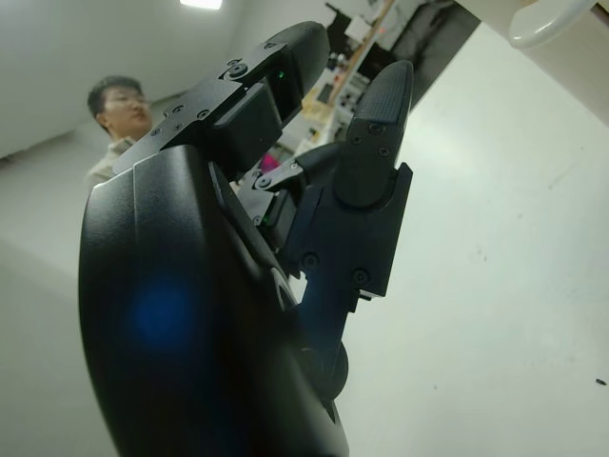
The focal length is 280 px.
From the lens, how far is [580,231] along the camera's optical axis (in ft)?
0.48

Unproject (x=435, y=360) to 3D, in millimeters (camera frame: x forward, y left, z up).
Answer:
(191, -94, -94)

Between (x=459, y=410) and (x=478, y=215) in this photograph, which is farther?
(x=478, y=215)

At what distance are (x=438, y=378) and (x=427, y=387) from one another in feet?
0.04

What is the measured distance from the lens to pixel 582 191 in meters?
0.16

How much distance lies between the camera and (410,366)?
21.1 cm

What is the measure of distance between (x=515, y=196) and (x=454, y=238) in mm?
55

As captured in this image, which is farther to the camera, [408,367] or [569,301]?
[408,367]

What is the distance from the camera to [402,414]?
19.2 centimetres

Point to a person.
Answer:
(119, 113)

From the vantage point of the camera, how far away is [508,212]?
7.82 inches

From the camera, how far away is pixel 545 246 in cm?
16.0

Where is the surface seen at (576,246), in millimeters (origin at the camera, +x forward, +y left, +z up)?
(144, -145, -13)

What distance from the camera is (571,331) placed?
0.415 ft

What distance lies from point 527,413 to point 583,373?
1.18 inches

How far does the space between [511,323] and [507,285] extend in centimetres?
2.5

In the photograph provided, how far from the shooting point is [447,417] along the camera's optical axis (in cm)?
16.0

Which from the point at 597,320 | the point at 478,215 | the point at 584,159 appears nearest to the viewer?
the point at 597,320
